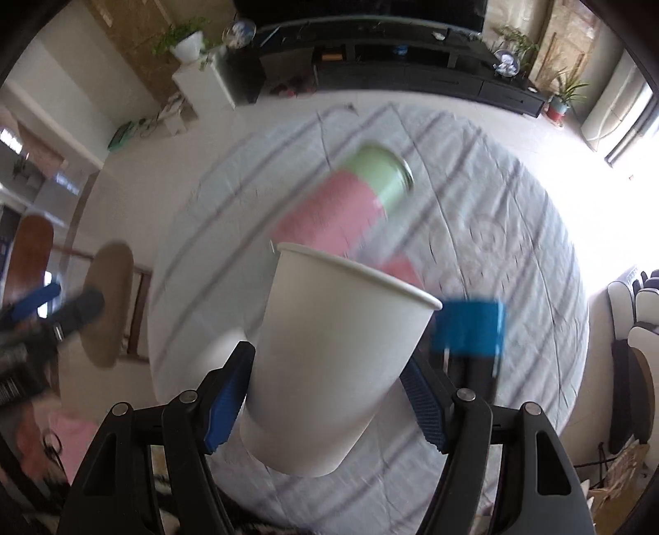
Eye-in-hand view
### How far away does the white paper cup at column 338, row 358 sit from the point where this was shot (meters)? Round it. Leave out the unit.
0.07

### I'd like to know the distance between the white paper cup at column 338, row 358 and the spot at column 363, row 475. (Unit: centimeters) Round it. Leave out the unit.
20

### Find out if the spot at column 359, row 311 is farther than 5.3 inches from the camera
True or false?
false

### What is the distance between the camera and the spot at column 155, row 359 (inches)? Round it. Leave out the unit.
9

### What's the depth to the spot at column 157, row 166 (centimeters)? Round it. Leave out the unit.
131

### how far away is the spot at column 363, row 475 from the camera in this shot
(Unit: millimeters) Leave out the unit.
186

